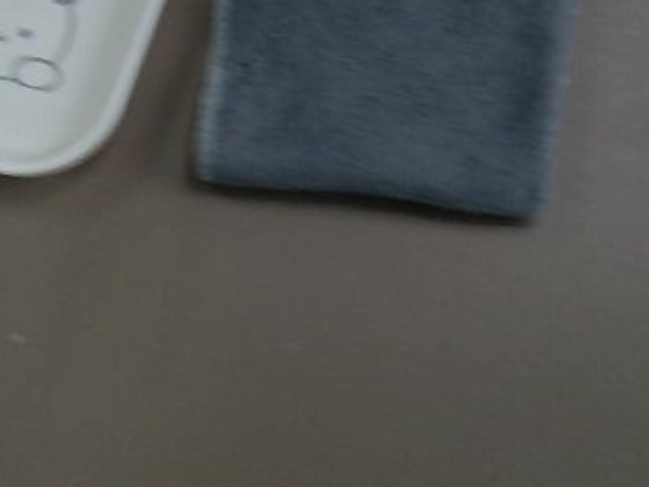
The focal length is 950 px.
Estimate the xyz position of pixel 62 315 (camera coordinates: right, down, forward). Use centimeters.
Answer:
(-9.1, 2.5, 32.8)

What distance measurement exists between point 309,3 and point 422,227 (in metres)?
0.09

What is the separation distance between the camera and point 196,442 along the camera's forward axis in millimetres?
315

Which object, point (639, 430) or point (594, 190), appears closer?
point (639, 430)

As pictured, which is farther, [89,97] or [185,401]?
[89,97]

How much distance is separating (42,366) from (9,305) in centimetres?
2.5

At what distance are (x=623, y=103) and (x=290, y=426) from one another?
0.16m

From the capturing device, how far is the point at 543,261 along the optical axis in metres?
0.33

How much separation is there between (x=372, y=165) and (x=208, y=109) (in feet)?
0.21

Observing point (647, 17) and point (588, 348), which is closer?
point (588, 348)

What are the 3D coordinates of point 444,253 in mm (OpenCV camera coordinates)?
(41, 4, 328)

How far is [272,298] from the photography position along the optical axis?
32.6 cm

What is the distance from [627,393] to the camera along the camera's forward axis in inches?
12.30

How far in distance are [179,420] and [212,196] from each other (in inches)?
3.12

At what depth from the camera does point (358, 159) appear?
1.069ft

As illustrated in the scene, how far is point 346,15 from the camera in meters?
0.34

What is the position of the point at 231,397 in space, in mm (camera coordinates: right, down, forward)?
(-32, 52, 318)

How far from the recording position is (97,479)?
1.028 ft

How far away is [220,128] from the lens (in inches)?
13.33

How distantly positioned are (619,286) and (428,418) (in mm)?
78

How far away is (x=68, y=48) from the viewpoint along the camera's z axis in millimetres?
352
